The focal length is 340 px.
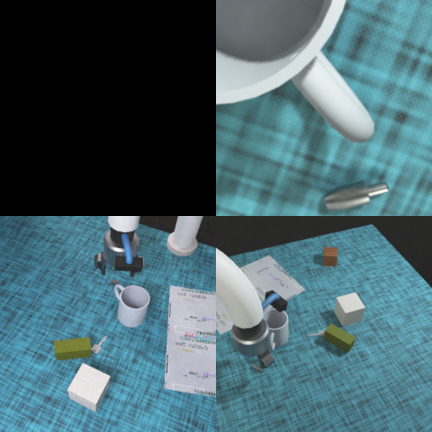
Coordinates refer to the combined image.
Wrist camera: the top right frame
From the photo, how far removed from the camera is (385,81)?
0.543ft

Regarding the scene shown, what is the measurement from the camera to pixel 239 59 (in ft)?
0.475

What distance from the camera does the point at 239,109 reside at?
0.545 ft

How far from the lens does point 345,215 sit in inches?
7.23

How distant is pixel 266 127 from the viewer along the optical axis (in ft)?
0.555

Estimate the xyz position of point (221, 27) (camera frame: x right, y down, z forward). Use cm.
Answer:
(-4.6, -3.6, 15.2)

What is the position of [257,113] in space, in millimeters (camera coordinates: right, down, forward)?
(-33, 3, 167)

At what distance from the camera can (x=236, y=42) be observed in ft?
0.505

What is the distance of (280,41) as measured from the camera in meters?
0.155

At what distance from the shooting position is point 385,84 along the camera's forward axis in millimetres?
166

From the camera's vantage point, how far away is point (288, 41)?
155 millimetres
